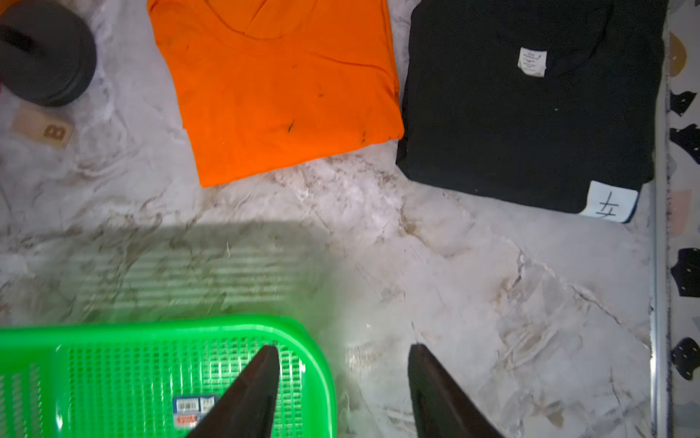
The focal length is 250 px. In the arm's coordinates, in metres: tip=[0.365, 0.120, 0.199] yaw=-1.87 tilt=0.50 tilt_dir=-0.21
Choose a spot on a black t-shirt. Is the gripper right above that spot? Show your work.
Black t-shirt: at (531, 114)
Going straight down, the gripper lands at: (354, 270)
Error right in the picture ≈ 0.193 m
Error up in the picture ≈ 0.163 m
Picture right, in the arm's axes = (cos(yaw), sin(yaw)) = (cos(-1.87), sin(-1.87)) = (-0.295, -0.956)
Picture up, in the arm's axes = (-sin(yaw), cos(yaw)) = (0.956, -0.295)
Move = error right × picture right + error up × picture up = 0.193 × (-0.295, -0.956) + 0.163 × (0.956, -0.295) = (0.099, -0.233) m
Goal = tip + move = (0.365, 0.120) + (0.099, -0.233) = (0.464, -0.113) m
Length of the move = √(0.099² + (-0.233)²) = 0.253 m
Lined up (within 0.02 m)? 0.253 ≥ 0.02, so no
